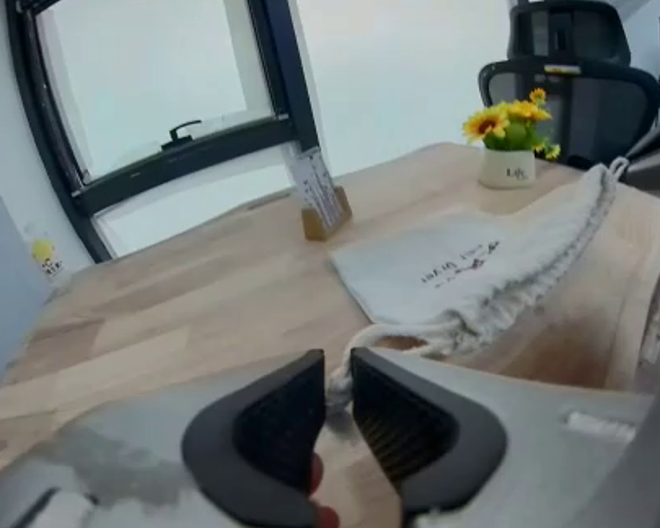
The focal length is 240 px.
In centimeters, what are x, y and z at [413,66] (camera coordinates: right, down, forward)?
(39.2, -90.0, 87.9)

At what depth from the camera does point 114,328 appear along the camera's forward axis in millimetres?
331

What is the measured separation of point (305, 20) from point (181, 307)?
40.20 inches

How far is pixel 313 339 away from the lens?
268 mm

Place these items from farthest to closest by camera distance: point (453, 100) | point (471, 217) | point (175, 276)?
point (453, 100) > point (175, 276) > point (471, 217)

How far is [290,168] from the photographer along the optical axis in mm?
364

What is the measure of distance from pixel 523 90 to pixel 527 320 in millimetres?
683

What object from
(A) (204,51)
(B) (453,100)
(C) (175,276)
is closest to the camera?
(C) (175,276)

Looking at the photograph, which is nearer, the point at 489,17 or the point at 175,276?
the point at 175,276

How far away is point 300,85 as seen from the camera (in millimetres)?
710

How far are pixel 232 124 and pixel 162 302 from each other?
0.723 meters

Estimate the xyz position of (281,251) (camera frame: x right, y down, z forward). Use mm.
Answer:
(-84, -20, 421)

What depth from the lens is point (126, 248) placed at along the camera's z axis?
32.57 inches

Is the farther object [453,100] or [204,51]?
[453,100]

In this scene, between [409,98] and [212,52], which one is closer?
[212,52]

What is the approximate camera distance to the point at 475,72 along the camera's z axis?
100.1cm

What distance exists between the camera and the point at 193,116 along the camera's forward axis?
0.720m

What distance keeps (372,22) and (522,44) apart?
0.634 meters

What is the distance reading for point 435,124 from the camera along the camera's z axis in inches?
42.62

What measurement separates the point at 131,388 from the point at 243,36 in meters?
1.031

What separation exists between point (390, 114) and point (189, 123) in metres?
0.850

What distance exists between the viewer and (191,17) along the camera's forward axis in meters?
0.515

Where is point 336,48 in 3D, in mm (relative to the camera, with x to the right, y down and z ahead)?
(27, -841, 742)
